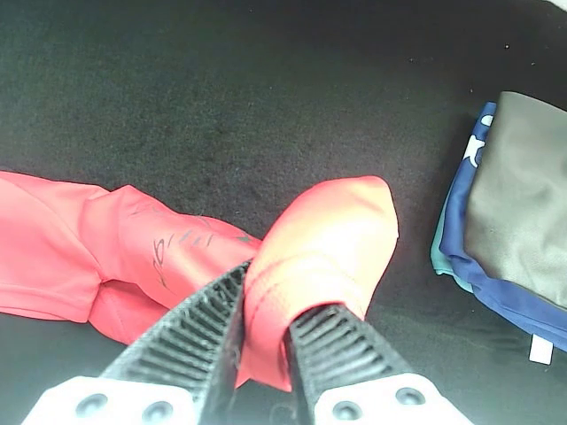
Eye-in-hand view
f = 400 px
Prompt: Depth-wise, the surface at (391, 16) or the surface at (306, 335): which comes first? Answer in JSON.
Response: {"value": "surface at (306, 335)"}

Prompt: Need depth of the surface at (222, 312) from the camera. (Unit: cm) Answer in JSON.
Response: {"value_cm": 10.6}

Prompt: What's the camera's distance to the surface at (228, 81)? (Unit: cm) Answer in JSON.
Response: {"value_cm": 34.3}

Prompt: Estimate how far from the lens the surface at (365, 162) is. (Unit: cm) Answer in JSON.
Response: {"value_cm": 33.6}

Prompt: The surface at (101, 103) — depth? (Unit: cm) Answer in JSON.
Response: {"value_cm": 33.4}

